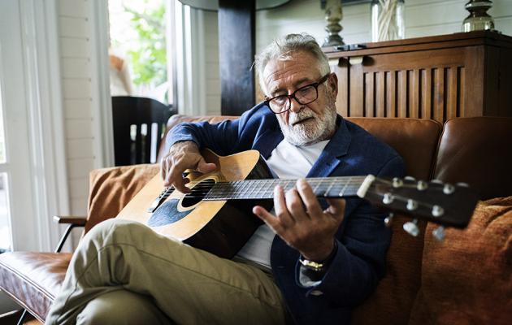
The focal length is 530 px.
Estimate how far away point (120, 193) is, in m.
2.20
